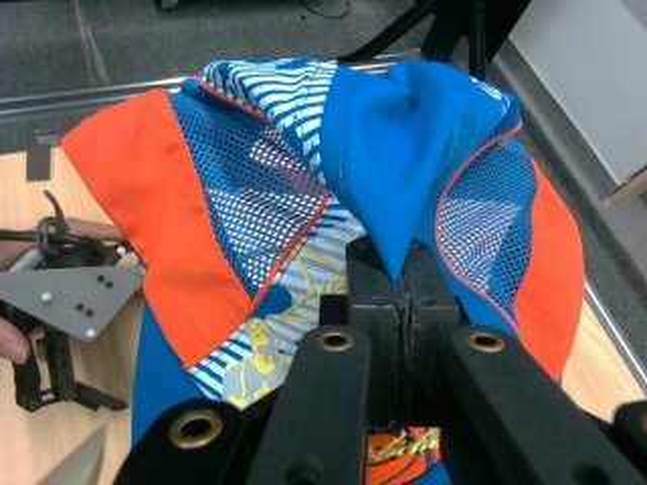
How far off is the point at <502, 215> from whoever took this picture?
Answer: About 13.9cm
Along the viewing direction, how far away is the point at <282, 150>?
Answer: About 14.0cm
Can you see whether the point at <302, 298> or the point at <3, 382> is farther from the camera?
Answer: The point at <3, 382>
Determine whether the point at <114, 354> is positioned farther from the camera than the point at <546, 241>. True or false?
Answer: True
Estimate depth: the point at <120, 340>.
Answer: About 39.5cm
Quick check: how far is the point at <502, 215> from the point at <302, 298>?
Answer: About 6.9cm
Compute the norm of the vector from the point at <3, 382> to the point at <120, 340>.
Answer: About 8.9cm
